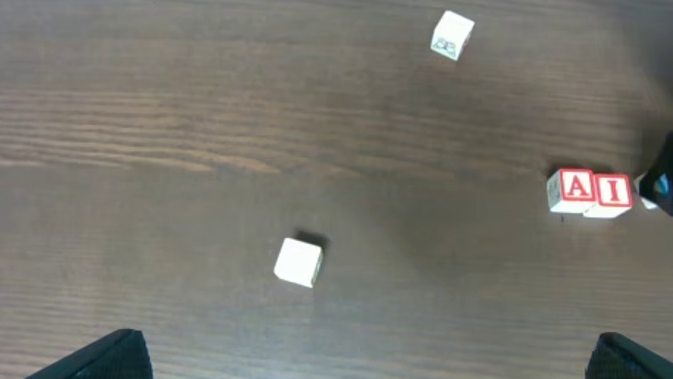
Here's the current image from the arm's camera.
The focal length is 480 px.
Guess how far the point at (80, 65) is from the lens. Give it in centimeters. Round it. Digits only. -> 49
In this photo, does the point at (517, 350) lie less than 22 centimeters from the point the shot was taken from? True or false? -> false
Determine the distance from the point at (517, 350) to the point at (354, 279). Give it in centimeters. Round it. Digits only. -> 15
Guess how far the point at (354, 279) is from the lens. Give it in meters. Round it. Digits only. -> 0.41
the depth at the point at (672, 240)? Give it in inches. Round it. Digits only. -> 16
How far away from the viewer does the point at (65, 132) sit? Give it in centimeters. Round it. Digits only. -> 47
